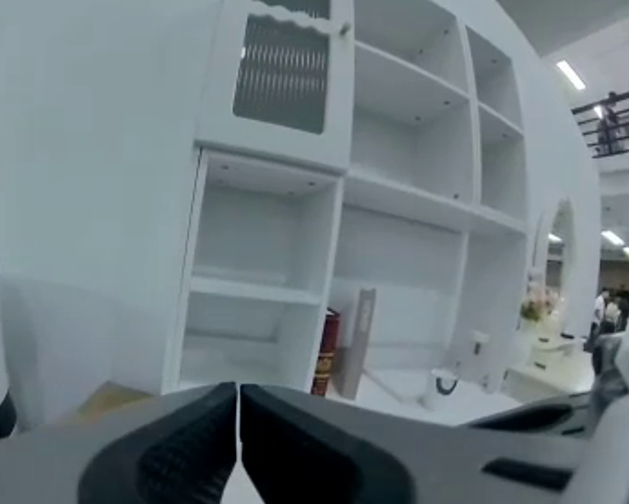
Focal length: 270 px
estimated 3D distance, the point at (291, 328) to the point at (464, 99) (millimeters) = 799
the point at (480, 346) depth (millimeters) = 935
the point at (22, 75) distance from viewpoint (millimeters) = 446
measured depth of the point at (166, 281) (millimeters) = 662
the point at (382, 221) depth value (millimeters) = 910
